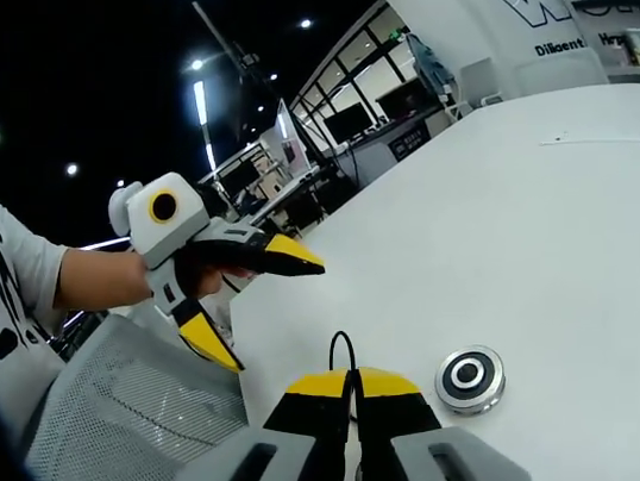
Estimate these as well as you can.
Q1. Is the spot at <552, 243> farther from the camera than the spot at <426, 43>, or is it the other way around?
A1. The spot at <426, 43>.

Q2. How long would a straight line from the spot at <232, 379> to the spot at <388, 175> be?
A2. 59.5 cm.

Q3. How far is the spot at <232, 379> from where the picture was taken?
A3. 28.3 cm.

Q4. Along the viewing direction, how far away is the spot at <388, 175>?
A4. 65.0 cm.

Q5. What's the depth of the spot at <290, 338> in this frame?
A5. 28.4 cm.

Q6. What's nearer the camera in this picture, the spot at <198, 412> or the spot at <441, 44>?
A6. The spot at <198, 412>.

